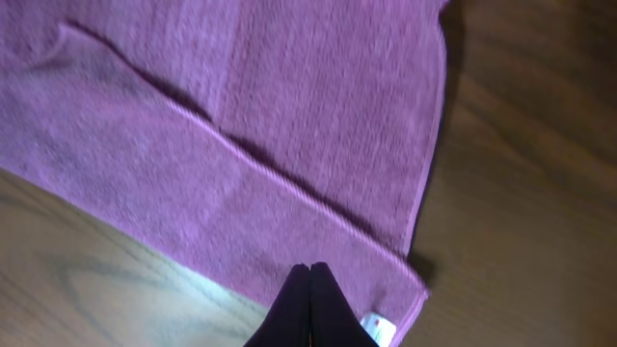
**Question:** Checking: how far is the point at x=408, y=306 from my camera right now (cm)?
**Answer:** 19.4

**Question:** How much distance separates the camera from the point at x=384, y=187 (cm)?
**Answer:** 18.9

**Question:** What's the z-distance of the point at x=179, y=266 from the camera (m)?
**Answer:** 0.221

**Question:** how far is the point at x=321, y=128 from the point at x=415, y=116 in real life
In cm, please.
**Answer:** 5.5

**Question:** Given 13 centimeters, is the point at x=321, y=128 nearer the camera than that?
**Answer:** no

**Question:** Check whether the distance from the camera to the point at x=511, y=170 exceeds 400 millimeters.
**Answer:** no

